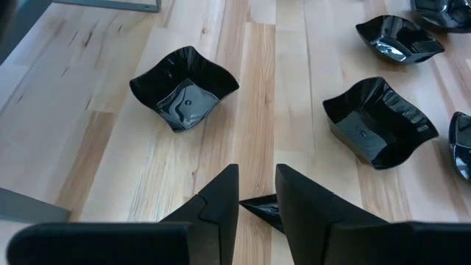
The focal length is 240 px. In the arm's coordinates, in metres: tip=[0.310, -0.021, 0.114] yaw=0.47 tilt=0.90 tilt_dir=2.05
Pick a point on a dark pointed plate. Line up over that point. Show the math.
Dark pointed plate: pixel (380, 125)
Where the gripper would land: (250, 227)
Offset right in the image ≈ 0.148 m
Offset up in the image ≈ 0.106 m
Image right, in the arm's axes = (cos(yaw), sin(yaw)) = (cos(0.47), sin(0.47)) = (0.892, 0.453)
Image up, in the arm's axes = (-sin(yaw), cos(yaw)) = (-0.453, 0.892)
Move = offset right × image right + offset up × image up = 0.148 × (0.892, 0.453) + 0.106 × (-0.453, 0.892) = (0.084, 0.162) m
Goal = tip + move = (0.310, -0.021) + (0.084, 0.162) = (0.394, 0.141) m
Length of the move = √(0.084² + 0.162²) = 0.182 m
Lined up to begin with (within 0.02 m)? 0.182 ≥ 0.02, so no
